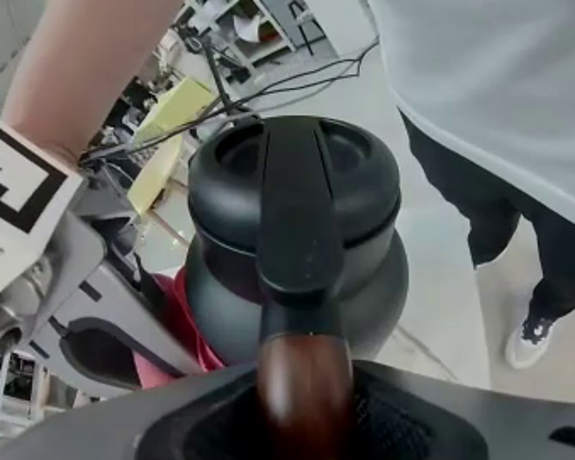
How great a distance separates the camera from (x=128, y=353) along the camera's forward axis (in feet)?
0.427

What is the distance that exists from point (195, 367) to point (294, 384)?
9.0 cm

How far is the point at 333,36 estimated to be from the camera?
2.186 m

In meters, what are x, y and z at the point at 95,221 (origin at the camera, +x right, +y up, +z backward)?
(-0.089, 0.004, -0.105)

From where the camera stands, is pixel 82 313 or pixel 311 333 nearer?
pixel 311 333

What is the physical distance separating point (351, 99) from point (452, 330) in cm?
211.5

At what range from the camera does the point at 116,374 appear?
128 mm

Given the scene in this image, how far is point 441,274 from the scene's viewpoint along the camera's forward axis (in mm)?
232

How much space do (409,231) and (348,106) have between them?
1.955m

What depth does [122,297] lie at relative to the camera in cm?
10.9

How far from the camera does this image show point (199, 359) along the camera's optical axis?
136 mm

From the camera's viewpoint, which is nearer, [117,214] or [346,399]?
[346,399]

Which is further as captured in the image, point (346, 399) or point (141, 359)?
point (141, 359)

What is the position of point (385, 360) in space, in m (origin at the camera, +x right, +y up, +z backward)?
(0.097, -0.132, -0.228)

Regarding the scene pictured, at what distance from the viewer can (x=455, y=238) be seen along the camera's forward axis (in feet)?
0.779

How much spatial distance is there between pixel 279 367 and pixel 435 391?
0.175ft

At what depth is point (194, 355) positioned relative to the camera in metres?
0.134
